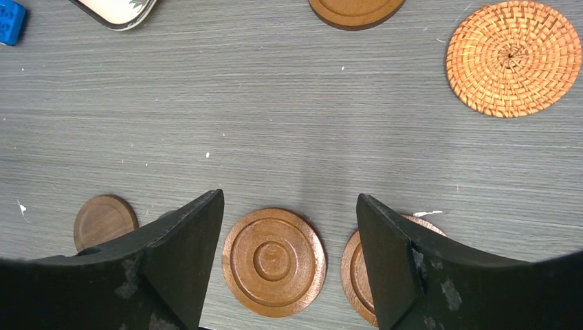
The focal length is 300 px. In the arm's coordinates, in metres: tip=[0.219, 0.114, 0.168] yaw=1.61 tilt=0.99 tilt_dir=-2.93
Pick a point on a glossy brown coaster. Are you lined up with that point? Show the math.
Glossy brown coaster: at (273, 258)
Where the gripper would land if lowered straight down: (328, 196)
Offset right in the picture: about -0.056 m
Offset up in the picture: about -0.064 m
Picture right, in the arm's axes = (cos(yaw), sin(yaw)) = (cos(1.61), sin(1.61)) = (-0.039, 0.999)
Picture up, in the arm's axes = (-sin(yaw), cos(yaw)) = (-0.999, -0.039)
Move = offset right * picture right + offset up * picture up = -0.056 * (-0.039, 0.999) + (-0.064) * (-0.999, -0.039) = (0.066, -0.053) m
Goal = tip + move = (0.219, 0.114) + (0.066, -0.053) = (0.285, 0.061) m
Distance to move = sqrt(0.066^2 + (-0.053)^2) = 0.085 m
Lined up (within 0.02 m)? 0.085 >= 0.02, so no
